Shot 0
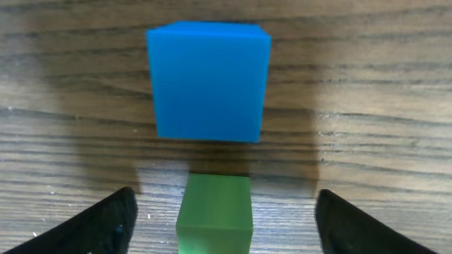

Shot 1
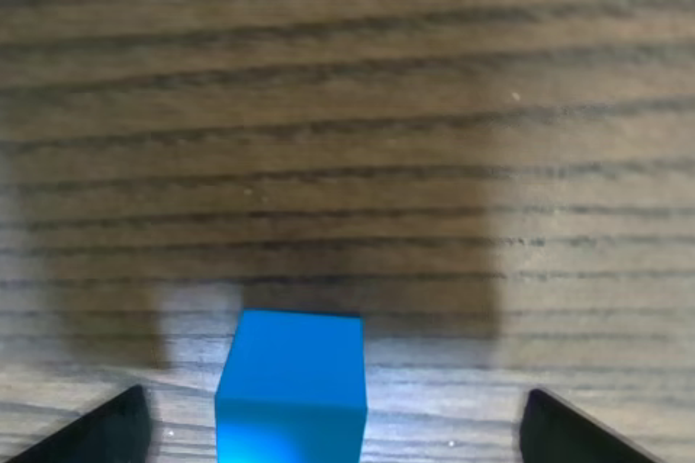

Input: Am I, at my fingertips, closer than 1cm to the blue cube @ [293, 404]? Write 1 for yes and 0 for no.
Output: 0
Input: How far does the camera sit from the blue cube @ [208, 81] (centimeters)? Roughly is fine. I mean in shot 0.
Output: 5cm.
